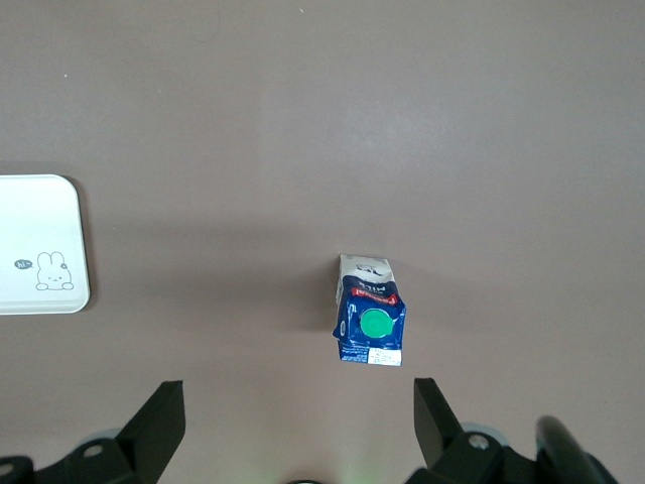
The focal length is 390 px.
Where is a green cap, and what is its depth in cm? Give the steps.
Location: (377, 325)
Edge pixels: (360, 323), (393, 323)
Span in the image = 393 − 360 = 33 px
Actual span ≈ 3.6 cm
Depth = focal length × actual span / span in the image = 390 × 3.6 / 33 = 42.5 cm
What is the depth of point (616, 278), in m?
0.639
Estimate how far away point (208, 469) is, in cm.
69.5
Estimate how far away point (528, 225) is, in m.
0.621
